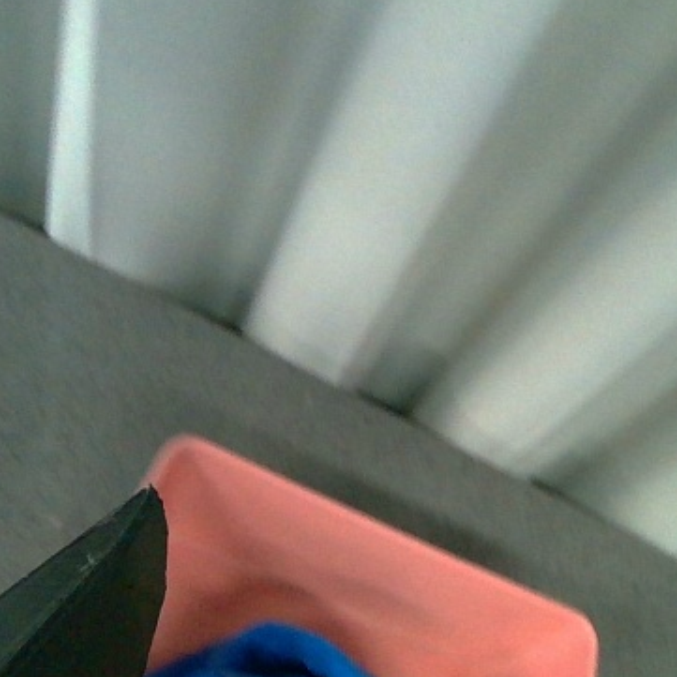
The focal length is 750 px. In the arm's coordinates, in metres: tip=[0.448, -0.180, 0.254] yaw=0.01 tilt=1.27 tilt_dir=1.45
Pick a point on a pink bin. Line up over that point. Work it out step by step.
Pink bin: at (424, 610)
Spot straight below the gripper: below the image
Error right in the image ≈ 0.136 m
Error up in the image ≈ 0.123 m
Image right, in the arm's axes = (cos(yaw), sin(yaw)) = (cos(0.01), sin(0.01)) = (1.000, 0.010)
Image up, in the arm's axes = (-sin(yaw), cos(yaw)) = (-0.010, 1.000)
Move = error right * image right + error up * image up = 0.136 * (1.000, 0.010) + 0.123 * (-0.010, 1.000) = (0.135, 0.124) m
Target = tip + move = (0.448, -0.180) + (0.135, 0.124) = (0.583, -0.056) m
Distance to move = sqrt(0.135^2 + 0.124^2) = 0.183 m
Already lined up (within 0.02 m)? 0.183 >= 0.02, so no
